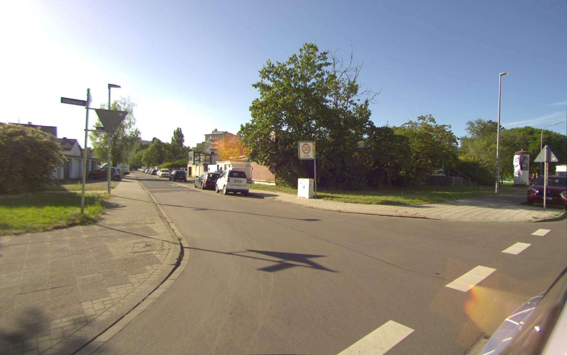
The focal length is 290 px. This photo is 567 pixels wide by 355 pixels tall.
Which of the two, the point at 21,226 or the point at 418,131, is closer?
the point at 21,226

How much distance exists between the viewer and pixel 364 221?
8989 mm

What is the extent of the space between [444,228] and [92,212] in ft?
32.7

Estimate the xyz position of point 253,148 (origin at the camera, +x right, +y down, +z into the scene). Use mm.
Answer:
(-1926, -1855, 21774)

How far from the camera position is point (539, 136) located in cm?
4389

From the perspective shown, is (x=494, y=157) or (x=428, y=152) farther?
(x=494, y=157)

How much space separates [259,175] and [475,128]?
116ft

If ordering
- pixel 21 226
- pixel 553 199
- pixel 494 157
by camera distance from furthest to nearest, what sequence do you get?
1. pixel 494 157
2. pixel 553 199
3. pixel 21 226

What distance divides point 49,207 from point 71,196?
3.91m

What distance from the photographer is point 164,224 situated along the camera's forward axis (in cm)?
801

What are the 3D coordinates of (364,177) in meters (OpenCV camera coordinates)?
(6.75, 0.28, 23.31)

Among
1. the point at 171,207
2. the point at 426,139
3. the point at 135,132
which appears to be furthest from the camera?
the point at 135,132

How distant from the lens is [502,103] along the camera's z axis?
70.7ft

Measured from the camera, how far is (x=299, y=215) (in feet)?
32.8

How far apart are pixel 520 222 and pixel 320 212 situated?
651 centimetres

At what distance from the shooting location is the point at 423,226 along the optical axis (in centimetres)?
838

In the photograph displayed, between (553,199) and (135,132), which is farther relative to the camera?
(135,132)

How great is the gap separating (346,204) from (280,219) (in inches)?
200

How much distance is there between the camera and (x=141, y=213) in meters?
9.60

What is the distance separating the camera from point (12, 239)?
574cm

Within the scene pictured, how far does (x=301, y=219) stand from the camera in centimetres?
913

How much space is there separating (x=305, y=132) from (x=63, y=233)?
744 inches

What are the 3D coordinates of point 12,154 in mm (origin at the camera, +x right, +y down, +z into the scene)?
(-10898, -755, 11944)
